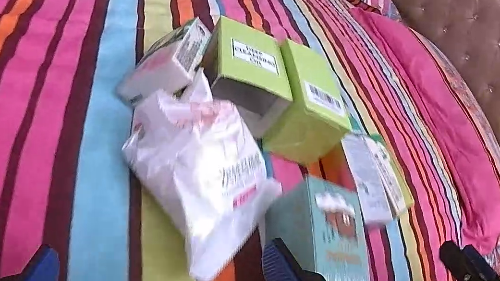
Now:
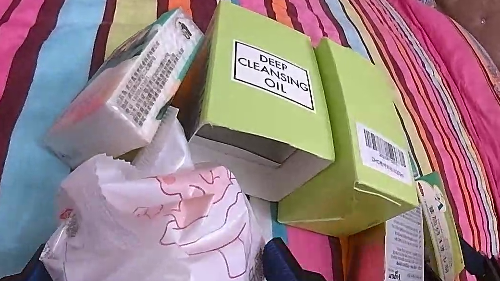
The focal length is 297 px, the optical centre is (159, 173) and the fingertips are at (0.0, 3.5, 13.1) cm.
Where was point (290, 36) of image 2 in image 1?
[264, 38]
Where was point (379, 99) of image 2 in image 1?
[324, 74]
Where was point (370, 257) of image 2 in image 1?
[336, 175]
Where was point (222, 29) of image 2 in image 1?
[223, 31]
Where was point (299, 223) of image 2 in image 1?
[277, 150]
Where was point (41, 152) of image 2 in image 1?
[113, 99]
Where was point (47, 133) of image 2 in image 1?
[118, 86]
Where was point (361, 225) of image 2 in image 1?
[317, 150]
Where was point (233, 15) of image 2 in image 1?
[229, 24]
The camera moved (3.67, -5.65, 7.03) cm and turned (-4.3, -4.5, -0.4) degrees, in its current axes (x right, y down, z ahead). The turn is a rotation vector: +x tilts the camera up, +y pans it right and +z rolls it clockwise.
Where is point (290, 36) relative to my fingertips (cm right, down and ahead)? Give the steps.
Same point in image 1: (264, 38)
Lens distortion: too large to triangulate
Depth: about 12.6 cm
Right of the camera: about 6.5 cm
Down from the camera: about -6.8 cm
Offset = (right, down, depth) - fingertips = (6.5, -6.8, 12.6) - (0.0, 3.5, 13.1) = (6.5, -10.3, -0.5) cm
Would the fingertips close on that exact spot? no
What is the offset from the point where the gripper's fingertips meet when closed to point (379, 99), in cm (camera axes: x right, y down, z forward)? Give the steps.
Same point in image 1: (324, 74)
Lens distortion: too large to triangulate
Depth: about 11.3 cm
Right of the camera: about 10.8 cm
Down from the camera: about -3.6 cm
Offset = (right, down, depth) - fingertips = (10.8, -3.6, 11.3) - (0.0, 3.5, 13.1) = (10.8, -7.1, -1.8) cm
Would the fingertips close on that exact spot? no
